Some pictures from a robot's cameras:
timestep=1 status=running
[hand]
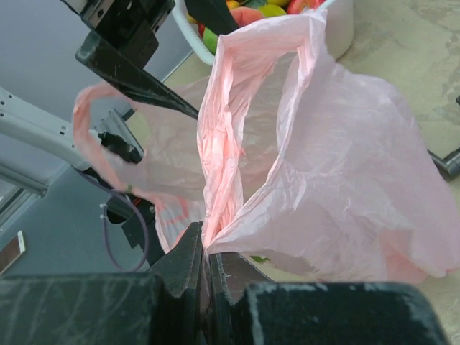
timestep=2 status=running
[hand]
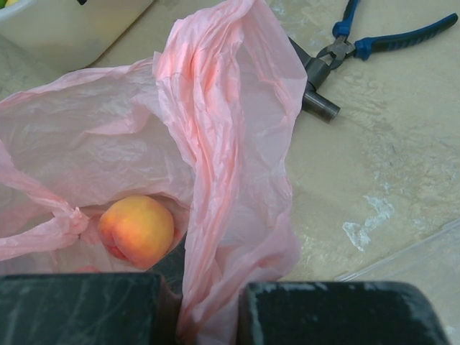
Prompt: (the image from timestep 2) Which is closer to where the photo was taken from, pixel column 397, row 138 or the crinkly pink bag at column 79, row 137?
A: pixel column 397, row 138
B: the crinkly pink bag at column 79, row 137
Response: B: the crinkly pink bag at column 79, row 137

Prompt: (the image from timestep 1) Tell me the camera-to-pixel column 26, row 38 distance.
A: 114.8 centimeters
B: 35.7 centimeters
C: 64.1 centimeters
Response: C: 64.1 centimeters

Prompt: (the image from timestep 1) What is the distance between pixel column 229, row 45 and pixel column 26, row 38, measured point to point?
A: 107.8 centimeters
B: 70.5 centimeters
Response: B: 70.5 centimeters

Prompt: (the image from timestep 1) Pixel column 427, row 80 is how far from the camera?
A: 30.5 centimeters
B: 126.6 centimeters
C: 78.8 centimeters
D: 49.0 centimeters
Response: D: 49.0 centimeters

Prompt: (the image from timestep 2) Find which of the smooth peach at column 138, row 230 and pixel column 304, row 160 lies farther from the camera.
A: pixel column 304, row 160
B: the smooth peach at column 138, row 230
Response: A: pixel column 304, row 160

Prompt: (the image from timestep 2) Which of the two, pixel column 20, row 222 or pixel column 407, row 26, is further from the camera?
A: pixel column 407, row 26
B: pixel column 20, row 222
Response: A: pixel column 407, row 26

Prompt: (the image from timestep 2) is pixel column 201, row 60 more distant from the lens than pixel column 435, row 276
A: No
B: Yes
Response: A: No

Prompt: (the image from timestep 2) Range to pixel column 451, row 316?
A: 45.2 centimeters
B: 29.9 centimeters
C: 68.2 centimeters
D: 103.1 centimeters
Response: B: 29.9 centimeters

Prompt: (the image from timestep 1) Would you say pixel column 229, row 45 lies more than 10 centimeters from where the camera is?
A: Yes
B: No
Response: A: Yes

